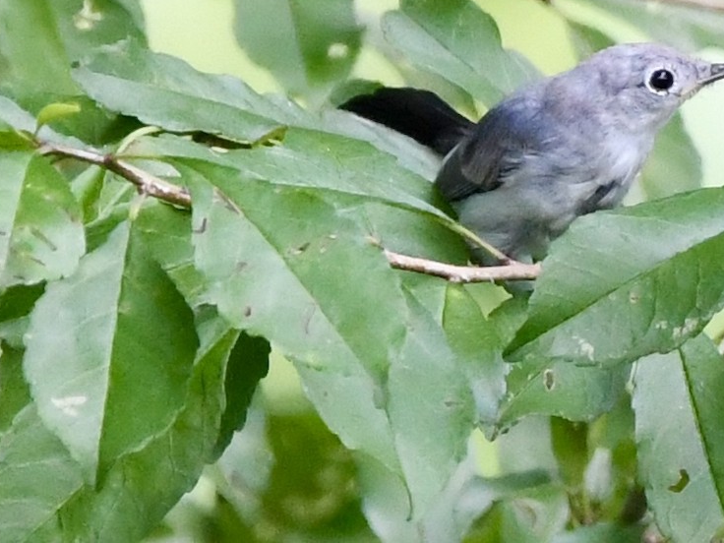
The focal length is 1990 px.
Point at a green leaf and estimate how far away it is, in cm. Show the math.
Pixel: (217, 103)
Endpoints: (76, 71), (437, 159)
Apparent span = √((437 - 76)² + (159 - 71)²) = 372 px
True span ≈ 6.7 cm
Distance = focal length × true span / apparent span = 1990 × 6.7 / 372 = 35.8 cm
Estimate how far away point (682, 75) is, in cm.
48.2
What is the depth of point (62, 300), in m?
0.303
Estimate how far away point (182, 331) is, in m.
0.304
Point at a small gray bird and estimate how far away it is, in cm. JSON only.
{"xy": [550, 142], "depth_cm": 47.3}
